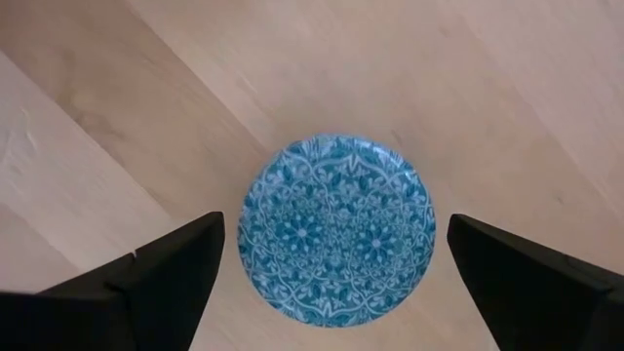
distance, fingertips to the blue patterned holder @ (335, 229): 1.4 cm
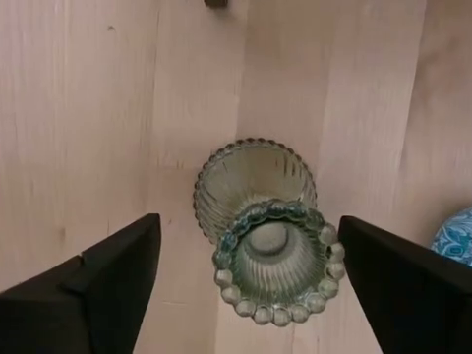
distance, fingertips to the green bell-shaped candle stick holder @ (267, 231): 0.7 cm
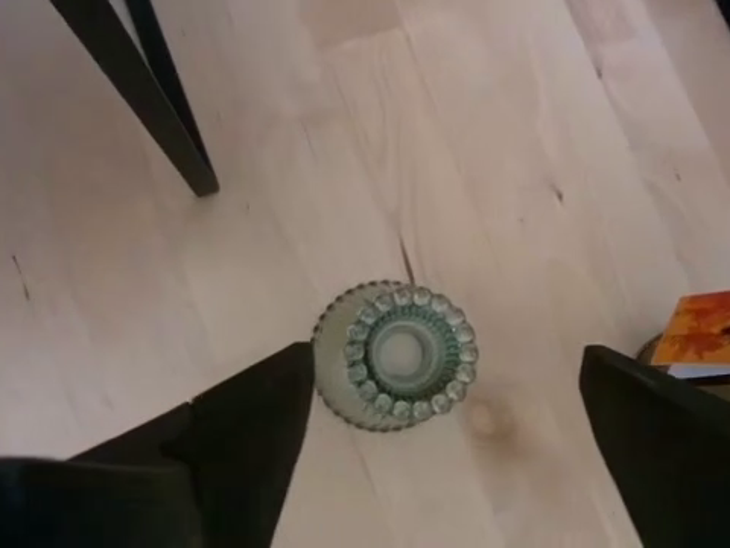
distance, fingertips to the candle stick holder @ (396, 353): 4.0 cm
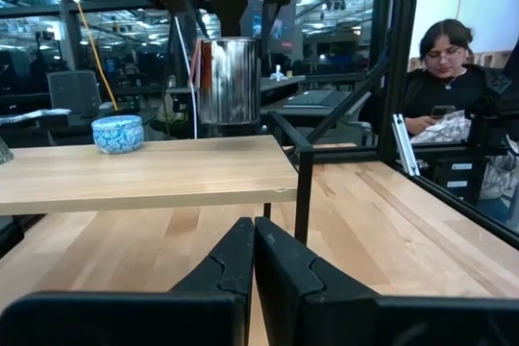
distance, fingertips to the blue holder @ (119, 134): 30.7 cm
